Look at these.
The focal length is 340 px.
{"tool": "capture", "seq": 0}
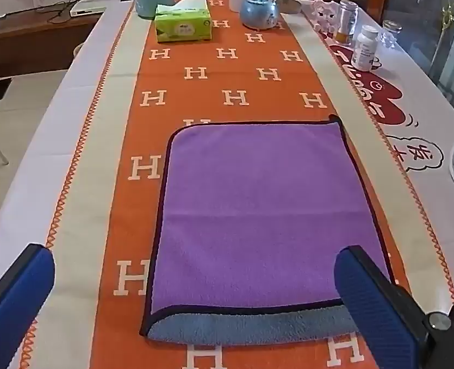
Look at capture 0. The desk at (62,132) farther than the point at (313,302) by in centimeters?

approximately 16.8 centimeters

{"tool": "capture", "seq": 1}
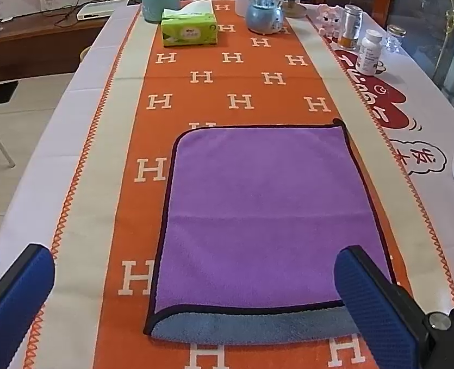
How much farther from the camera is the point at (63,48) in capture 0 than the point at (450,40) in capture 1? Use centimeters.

122.4 centimeters

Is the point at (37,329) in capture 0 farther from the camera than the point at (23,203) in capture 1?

no

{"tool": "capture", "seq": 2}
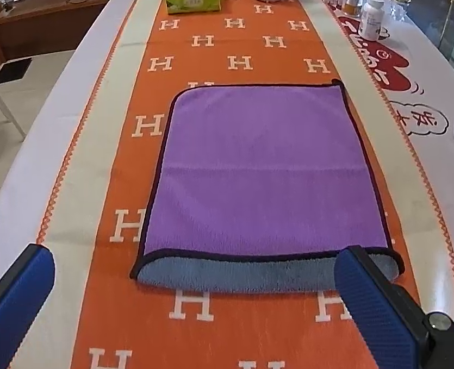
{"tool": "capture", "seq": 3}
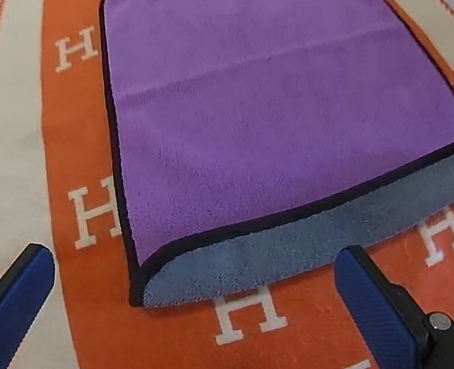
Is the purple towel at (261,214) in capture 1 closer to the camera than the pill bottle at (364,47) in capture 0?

yes

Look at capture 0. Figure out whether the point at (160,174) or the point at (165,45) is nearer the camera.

the point at (160,174)

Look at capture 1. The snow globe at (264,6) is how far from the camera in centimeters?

approximately 77.0 centimeters

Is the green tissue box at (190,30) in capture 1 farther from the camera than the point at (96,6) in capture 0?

no

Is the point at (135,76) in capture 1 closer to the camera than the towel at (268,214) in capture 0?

no

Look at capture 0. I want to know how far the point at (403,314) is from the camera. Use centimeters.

approximately 7.6 centimeters

